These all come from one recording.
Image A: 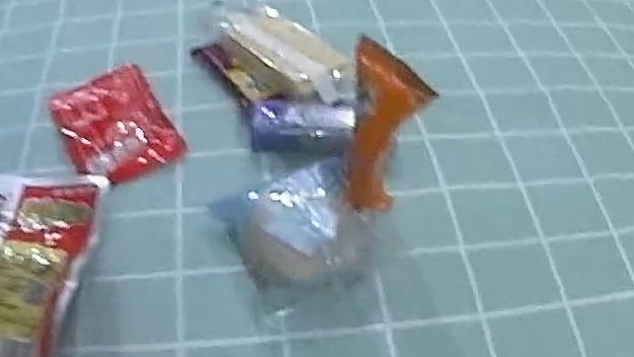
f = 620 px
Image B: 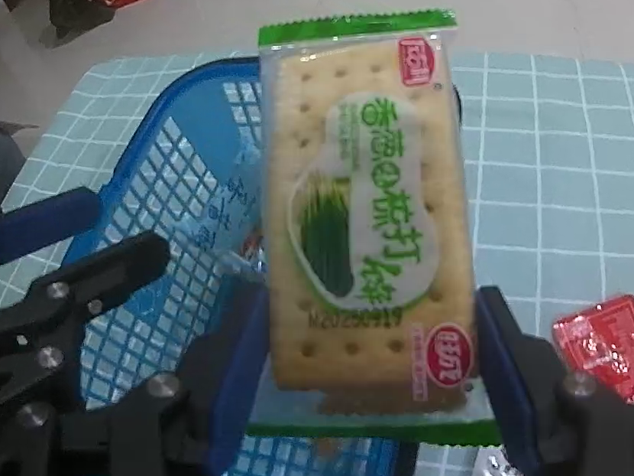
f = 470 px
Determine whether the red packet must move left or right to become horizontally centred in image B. left
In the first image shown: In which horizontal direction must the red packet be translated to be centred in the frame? right
